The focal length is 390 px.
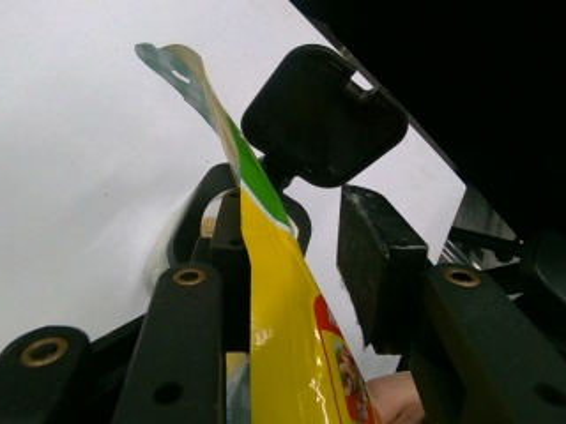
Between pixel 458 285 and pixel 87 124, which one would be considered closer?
pixel 458 285

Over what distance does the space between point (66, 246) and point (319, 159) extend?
169mm

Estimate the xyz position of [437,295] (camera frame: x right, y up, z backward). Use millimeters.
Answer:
(28, -15, -71)

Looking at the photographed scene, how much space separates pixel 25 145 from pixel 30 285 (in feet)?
0.307

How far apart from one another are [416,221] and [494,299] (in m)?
0.360

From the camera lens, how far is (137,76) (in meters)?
0.305

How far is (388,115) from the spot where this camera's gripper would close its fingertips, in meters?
0.106

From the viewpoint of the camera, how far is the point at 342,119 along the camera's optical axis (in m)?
0.200

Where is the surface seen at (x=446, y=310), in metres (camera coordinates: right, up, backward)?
(0.028, -0.017, -0.068)

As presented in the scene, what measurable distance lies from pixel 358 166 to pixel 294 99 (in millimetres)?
54

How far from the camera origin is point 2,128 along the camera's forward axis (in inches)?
9.49

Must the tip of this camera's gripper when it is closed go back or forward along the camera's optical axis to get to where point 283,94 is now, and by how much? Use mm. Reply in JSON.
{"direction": "forward", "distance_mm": 85}

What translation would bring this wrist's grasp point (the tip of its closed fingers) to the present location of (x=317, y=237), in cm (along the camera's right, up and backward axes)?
(2.6, -2.1, -23.1)

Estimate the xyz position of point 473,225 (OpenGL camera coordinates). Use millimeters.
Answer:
(710, -49, -1475)

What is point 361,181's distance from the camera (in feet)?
1.296

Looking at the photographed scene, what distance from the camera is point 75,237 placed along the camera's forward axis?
0.242 meters

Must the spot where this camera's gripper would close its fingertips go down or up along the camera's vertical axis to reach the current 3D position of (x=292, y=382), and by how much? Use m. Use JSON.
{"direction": "down", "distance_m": 0.027}

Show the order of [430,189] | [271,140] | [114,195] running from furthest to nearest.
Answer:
1. [430,189]
2. [114,195]
3. [271,140]

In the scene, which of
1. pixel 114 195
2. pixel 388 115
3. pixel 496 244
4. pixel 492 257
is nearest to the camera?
pixel 388 115

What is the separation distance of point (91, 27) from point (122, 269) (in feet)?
0.651

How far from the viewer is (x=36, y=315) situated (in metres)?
0.217

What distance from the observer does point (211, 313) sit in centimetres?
6.4

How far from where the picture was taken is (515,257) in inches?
56.65

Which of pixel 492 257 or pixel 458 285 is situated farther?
pixel 492 257

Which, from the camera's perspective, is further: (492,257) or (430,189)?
(492,257)

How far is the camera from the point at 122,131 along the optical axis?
0.930ft

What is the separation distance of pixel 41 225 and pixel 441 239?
0.376m
